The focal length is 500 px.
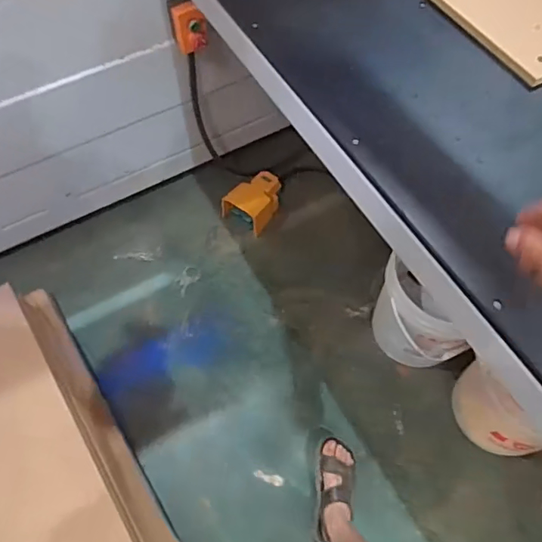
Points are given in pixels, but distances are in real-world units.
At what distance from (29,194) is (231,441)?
946 millimetres

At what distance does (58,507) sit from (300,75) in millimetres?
901

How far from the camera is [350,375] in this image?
1516 millimetres

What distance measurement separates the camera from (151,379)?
146.5cm

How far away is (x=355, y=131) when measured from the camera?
2.390 ft

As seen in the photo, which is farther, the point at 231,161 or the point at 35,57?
the point at 231,161

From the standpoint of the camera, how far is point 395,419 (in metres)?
1.426

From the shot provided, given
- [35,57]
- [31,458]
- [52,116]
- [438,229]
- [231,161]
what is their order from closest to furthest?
[438,229] → [31,458] → [35,57] → [52,116] → [231,161]

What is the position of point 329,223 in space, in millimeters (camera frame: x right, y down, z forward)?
(185, -152, 1601)

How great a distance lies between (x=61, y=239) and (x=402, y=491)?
1282 millimetres

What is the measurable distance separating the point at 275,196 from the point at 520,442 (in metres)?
1.000

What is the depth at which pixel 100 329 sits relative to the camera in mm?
1543

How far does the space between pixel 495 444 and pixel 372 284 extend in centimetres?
53.6

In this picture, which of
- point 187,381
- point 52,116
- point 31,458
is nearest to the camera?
point 31,458

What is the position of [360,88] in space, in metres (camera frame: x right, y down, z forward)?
(0.137, -0.280, 0.769)

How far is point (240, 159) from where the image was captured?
1792 mm

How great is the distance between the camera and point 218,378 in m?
1.456

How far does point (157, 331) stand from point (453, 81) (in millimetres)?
1099

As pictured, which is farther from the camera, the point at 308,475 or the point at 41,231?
the point at 41,231

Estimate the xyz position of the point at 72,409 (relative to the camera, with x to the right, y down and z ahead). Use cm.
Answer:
(-43.1, 29.9, 106.8)

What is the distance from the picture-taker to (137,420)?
1.398 metres

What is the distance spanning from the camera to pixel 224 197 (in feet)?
5.405

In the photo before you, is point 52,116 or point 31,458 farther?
point 52,116
